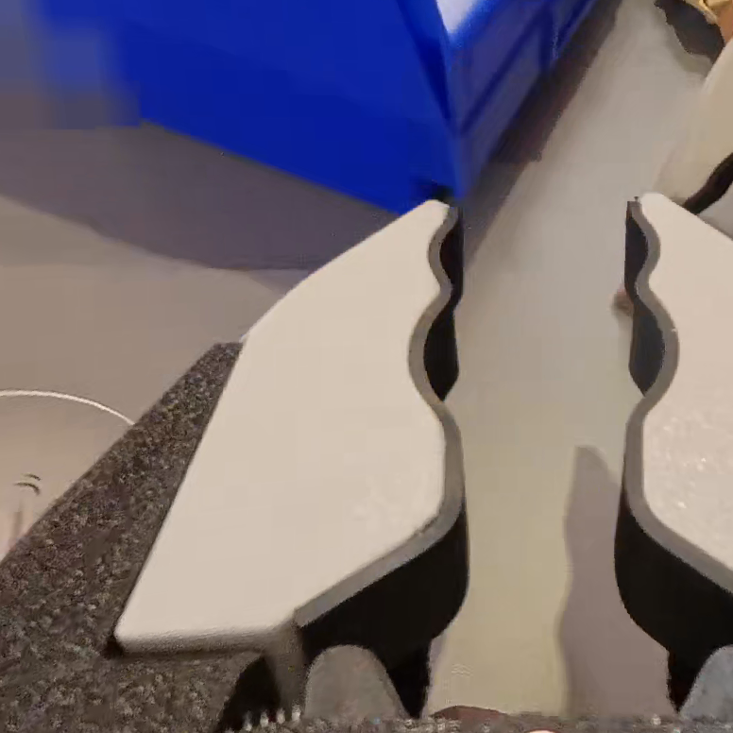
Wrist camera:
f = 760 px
Question: Judge whether the blue plastic bin seen at [505, 44] lies more than 300 mm away from the camera.
Answer: No

Question: Work out how far pixel [268, 410] is from the camera's viewpoint. (in mm)
Answer: 90 mm

Question: Which one is deeper in the image, pixel [340, 569] or pixel [638, 129]?
Answer: Pixel [638, 129]

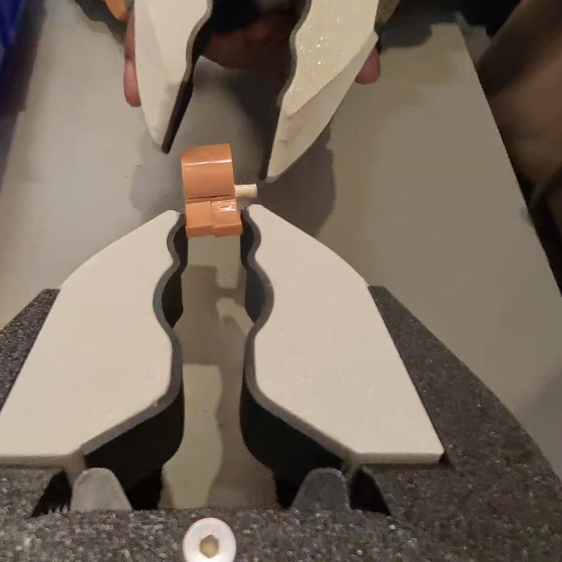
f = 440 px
Question: Judge whether pixel [552, 41] lies more than 160 mm away from the camera.
Answer: Yes

Question: Work out how far the grey tabletop seen at [41, 165] is from the camera's viewpoint. (in mm)
Answer: 192 mm

Question: Which one is deeper in the image, the small orange-brown plastic brick assembly seen at [209, 193] or pixel [57, 55]?
Answer: Pixel [57, 55]

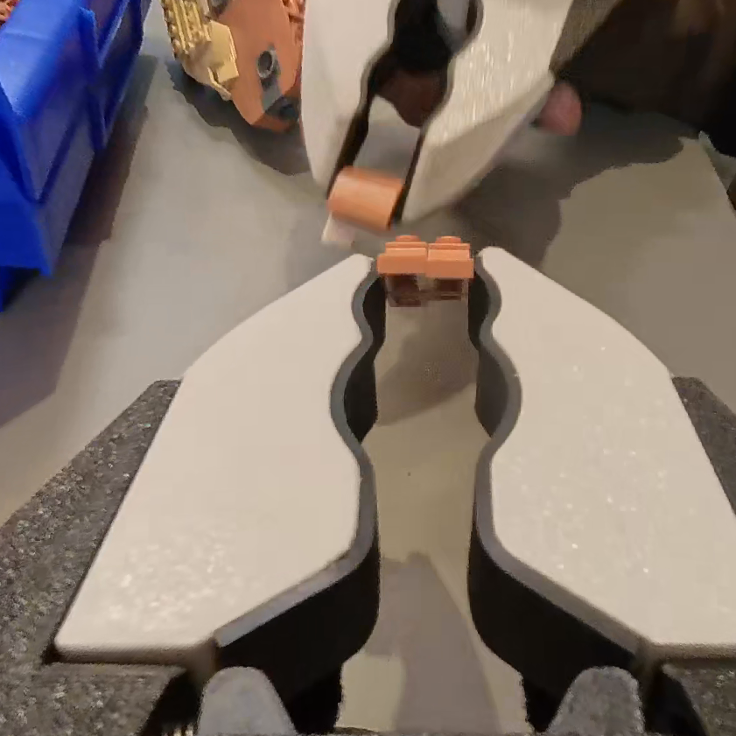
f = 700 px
Question: Judge whether pixel [262, 336] lies more than 40 mm away from the camera.
Answer: Yes

Question: Work out how far the grey table seen at [214, 228] is from the camera's viewpoint. (in mm)
Answer: 266 mm

Question: Which one is deeper in the image, pixel [380, 649] or pixel [621, 416]?
Answer: Pixel [380, 649]

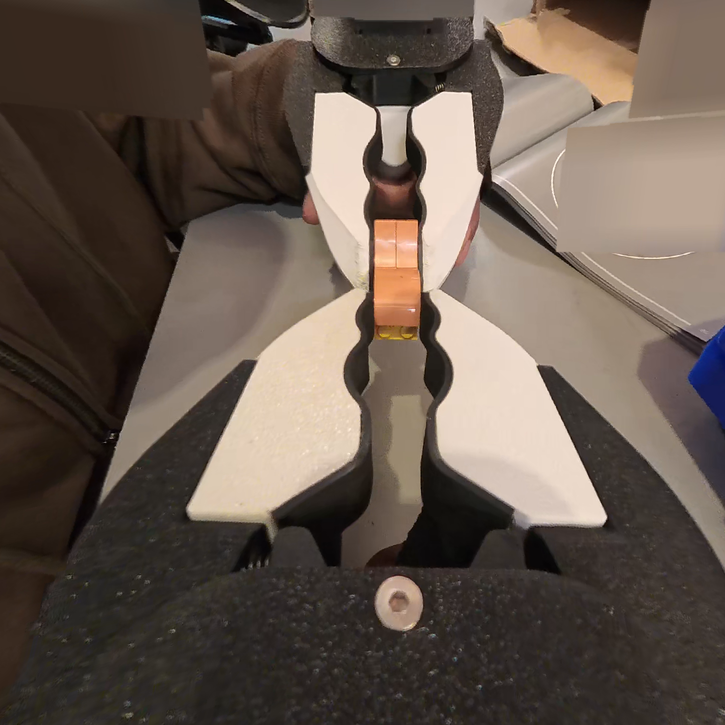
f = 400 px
Question: Judge whether the open booklet seen at [621, 272] lies more than 100 mm away from the camera.
Answer: Yes

Question: Work out how far the orange curved brick seen at [396, 288] is from the camera's viewpoint. (in mm)
Answer: 136 mm

Question: Which one is deeper in the image, pixel [262, 85] or pixel [262, 211]?
Answer: Pixel [262, 211]

